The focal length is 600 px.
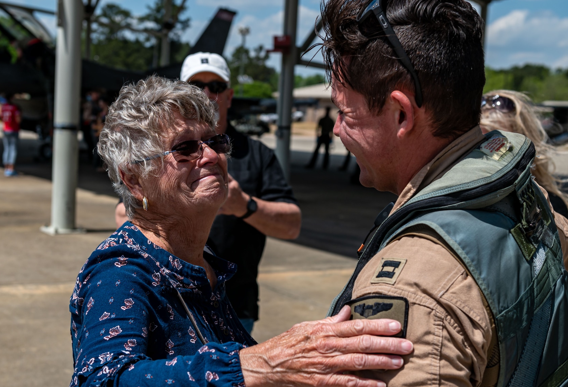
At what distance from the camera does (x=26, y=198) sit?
11.3 m

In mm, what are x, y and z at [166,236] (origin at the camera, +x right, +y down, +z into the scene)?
(-366, 133, 1874)

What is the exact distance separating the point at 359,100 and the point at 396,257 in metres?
0.38

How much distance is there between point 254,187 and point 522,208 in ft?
7.12

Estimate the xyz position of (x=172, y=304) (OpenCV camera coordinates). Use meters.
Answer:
(-0.31, 0.31, 1.67)

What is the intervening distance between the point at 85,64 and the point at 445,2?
21184 mm

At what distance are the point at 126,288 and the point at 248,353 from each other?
418 mm

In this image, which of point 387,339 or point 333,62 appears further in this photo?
point 333,62

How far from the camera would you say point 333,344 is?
113 centimetres

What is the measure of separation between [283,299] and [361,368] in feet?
16.7

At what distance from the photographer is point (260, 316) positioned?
216 inches

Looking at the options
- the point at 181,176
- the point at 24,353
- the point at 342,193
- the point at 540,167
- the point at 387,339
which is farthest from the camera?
the point at 342,193

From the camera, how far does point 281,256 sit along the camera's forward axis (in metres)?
8.01

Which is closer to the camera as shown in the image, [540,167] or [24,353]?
[540,167]

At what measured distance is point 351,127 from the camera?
134 centimetres

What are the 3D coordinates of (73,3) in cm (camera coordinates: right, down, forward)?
(-289, -261, 838)

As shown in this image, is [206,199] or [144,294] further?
[206,199]

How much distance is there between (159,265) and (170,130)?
425 millimetres

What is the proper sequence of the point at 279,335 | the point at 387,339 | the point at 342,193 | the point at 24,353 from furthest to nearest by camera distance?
the point at 342,193, the point at 24,353, the point at 279,335, the point at 387,339

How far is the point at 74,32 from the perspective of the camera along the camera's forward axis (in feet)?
27.7

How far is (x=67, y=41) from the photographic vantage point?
27.6ft

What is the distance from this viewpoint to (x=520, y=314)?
1098 mm

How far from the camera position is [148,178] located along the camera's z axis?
1.85m
